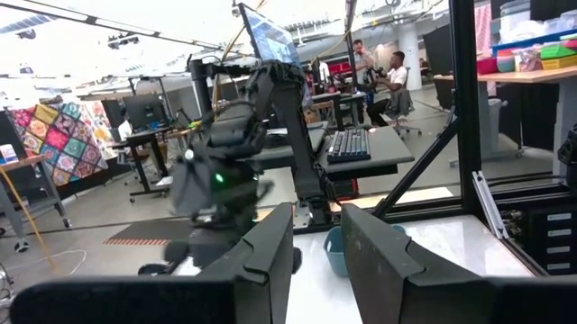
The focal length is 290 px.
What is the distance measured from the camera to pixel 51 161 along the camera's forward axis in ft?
16.271

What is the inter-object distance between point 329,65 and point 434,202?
4502 mm

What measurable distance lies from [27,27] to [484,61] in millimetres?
5692

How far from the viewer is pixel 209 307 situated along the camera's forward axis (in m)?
0.036

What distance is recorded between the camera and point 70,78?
494.8 centimetres

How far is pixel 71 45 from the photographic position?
4.766 meters

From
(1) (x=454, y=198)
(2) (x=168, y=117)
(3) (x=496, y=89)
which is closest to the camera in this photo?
(1) (x=454, y=198)

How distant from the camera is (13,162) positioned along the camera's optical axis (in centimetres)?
352.5

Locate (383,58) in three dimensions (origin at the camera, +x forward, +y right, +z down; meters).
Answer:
(4.802, 1.527, -1.749)

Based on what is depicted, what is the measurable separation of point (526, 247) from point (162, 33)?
505.4 centimetres

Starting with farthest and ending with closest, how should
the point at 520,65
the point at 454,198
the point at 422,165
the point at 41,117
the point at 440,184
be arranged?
the point at 41,117
the point at 440,184
the point at 520,65
the point at 454,198
the point at 422,165

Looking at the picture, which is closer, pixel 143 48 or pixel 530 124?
pixel 530 124

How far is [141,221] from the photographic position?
3513 mm

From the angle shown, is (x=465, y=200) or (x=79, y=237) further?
(x=79, y=237)

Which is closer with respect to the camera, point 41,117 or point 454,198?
point 454,198

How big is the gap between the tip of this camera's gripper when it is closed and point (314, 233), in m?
0.654

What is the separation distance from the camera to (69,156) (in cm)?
517.3

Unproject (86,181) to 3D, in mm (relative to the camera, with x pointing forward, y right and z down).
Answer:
(5342, -3786, 308)

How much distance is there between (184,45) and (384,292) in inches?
224.81

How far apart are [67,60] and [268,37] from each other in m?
5.334

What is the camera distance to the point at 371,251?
7.5 centimetres

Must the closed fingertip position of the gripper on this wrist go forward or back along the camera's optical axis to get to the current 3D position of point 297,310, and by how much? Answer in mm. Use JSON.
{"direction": "forward", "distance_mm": 391}

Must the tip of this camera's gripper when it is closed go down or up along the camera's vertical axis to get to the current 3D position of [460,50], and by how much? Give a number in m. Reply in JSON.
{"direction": "up", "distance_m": 0.251}

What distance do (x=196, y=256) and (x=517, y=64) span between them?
100.24 inches

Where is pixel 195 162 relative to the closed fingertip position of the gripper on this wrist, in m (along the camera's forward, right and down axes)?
(0.224, -0.120, -0.022)

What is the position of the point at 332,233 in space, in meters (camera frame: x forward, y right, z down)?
(0.615, 0.087, 0.145)

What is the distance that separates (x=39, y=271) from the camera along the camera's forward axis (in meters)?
2.758
